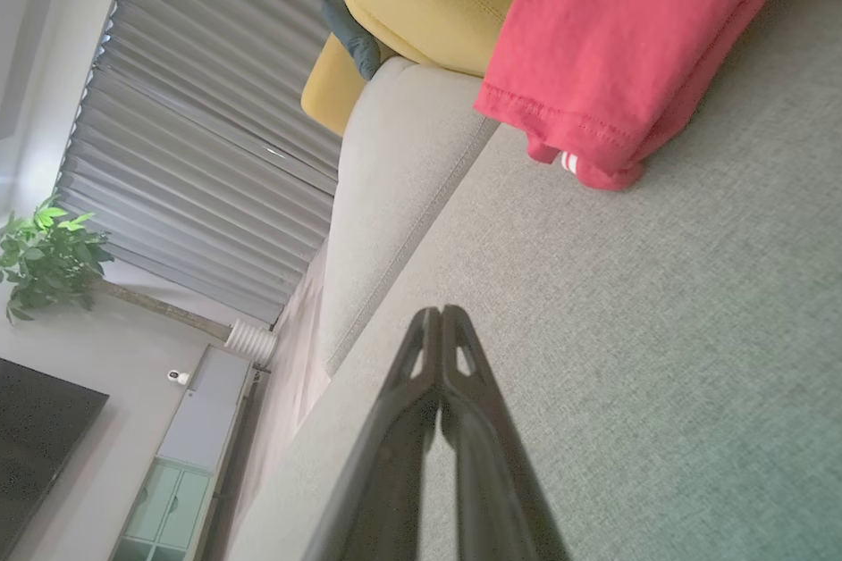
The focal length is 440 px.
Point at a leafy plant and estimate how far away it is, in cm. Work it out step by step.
Pixel: (52, 255)
Endpoints: (1, 282), (106, 237)
Size in pixels = sqrt((106 - 1)^2 + (282 - 237)^2) = 114 px
True size ≈ 74.1 cm
Distance = focal length * true size / size in pixels = 440 * 74.1 / 114 = 286.0 cm
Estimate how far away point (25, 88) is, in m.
3.12
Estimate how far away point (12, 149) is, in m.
3.34
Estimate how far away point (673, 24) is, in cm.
17.1
